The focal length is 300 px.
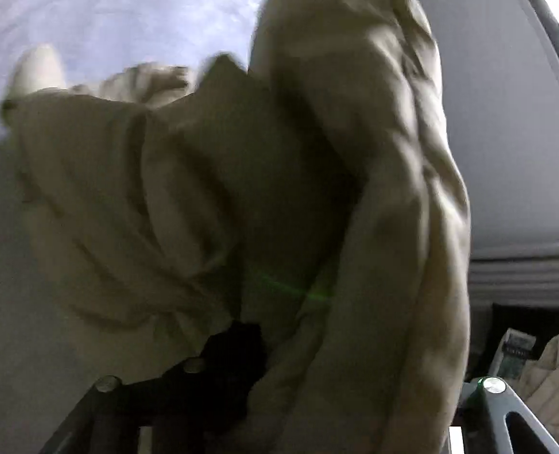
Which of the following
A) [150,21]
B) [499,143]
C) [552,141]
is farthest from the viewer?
[499,143]

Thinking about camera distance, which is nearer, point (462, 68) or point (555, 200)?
point (555, 200)

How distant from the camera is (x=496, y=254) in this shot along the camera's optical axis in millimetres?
765

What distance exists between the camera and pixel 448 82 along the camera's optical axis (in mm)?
842

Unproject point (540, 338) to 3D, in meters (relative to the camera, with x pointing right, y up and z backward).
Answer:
(0.752, -0.323, -0.589)

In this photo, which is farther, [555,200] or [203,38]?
[555,200]

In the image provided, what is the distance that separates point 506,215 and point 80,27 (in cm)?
108.0

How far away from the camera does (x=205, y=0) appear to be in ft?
1.097

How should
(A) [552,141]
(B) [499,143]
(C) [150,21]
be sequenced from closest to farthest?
(C) [150,21]
(A) [552,141]
(B) [499,143]

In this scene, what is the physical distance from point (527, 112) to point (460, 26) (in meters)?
0.392

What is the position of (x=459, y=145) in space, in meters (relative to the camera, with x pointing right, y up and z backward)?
(0.591, 0.278, -0.855)

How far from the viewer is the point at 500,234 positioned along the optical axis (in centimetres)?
76.9

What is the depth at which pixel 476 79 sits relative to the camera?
75.7 centimetres

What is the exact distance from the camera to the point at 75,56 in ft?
0.759

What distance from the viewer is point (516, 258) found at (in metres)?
0.710

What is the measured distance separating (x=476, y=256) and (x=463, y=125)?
435 mm

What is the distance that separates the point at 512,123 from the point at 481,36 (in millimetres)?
325

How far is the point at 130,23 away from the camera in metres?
0.265

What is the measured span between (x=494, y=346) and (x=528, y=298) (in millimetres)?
195

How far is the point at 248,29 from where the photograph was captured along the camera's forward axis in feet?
1.205

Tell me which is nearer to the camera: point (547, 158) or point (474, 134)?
point (547, 158)

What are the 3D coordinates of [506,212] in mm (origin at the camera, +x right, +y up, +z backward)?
(701, 49, -748)
